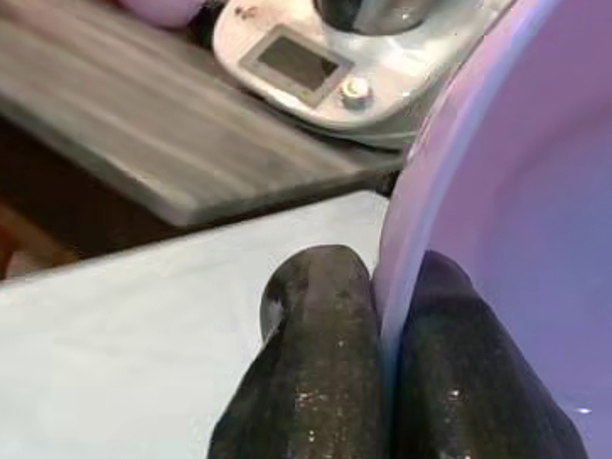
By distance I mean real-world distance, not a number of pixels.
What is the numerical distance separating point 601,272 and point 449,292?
0.222ft

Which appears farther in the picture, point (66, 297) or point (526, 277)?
point (66, 297)

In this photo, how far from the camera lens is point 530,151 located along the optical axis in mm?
116

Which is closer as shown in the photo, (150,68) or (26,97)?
(26,97)

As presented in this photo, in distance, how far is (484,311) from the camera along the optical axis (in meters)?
0.07

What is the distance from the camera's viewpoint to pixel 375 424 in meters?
0.06

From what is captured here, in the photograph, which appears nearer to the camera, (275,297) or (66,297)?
(275,297)

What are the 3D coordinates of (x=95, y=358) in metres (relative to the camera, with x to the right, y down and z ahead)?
(-0.079, 0.049, 0.258)

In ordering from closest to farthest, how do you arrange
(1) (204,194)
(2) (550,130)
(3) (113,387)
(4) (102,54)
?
(2) (550,130) → (3) (113,387) → (1) (204,194) → (4) (102,54)

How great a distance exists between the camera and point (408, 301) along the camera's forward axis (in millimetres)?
75

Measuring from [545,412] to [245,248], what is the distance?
0.37 metres

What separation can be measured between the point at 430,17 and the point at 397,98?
0.13 metres

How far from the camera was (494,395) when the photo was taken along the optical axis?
6.3 cm

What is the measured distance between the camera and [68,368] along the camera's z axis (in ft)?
0.81

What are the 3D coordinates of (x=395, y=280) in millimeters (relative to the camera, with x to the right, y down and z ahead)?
(10, 6, 76)

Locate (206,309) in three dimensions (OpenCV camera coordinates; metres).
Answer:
(-0.047, 0.039, 0.330)

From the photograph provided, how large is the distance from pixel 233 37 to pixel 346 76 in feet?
0.55

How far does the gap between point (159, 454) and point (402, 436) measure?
0.18 metres

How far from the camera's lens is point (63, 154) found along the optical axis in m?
0.50

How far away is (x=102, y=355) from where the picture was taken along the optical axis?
26.1cm

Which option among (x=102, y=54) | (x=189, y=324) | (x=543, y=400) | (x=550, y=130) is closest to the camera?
(x=543, y=400)

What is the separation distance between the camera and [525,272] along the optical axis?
0.411ft

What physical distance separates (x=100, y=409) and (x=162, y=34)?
87.7cm
